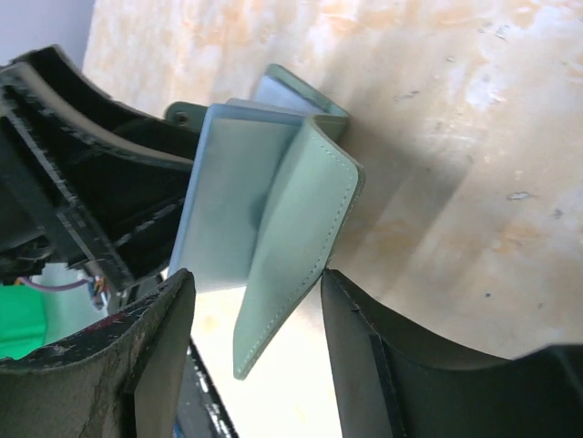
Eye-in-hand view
farther from camera (pixel 175,198 vs pixel 102,58): pixel 102,58
camera range to pixel 129,308: 101 mm
3D distance between pixel 102,58 and pixel 210,300: 376 mm
farther object (pixel 360,310 | pixel 210,300): pixel 210,300
